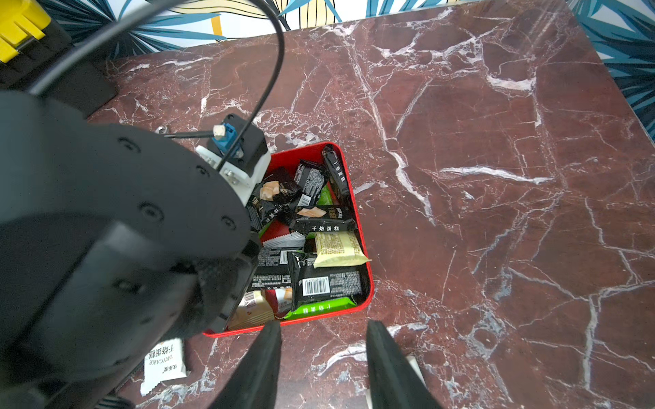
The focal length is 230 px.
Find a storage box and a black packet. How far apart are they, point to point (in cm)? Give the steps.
Storage box: pixel (287, 159), depth ≈ 30.5 cm
Black packet: pixel (326, 283), depth ≈ 23.3 cm
Gap across the image ≈ 13.8 cm
Depth gap = 30.5 - 23.3 = 7.2 cm
Distance = √(gap across the image² + depth gap²) = √(13.8² + 7.2²) = 15.6 cm
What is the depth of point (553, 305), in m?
0.242
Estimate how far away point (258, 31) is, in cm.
49.5
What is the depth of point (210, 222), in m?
0.081
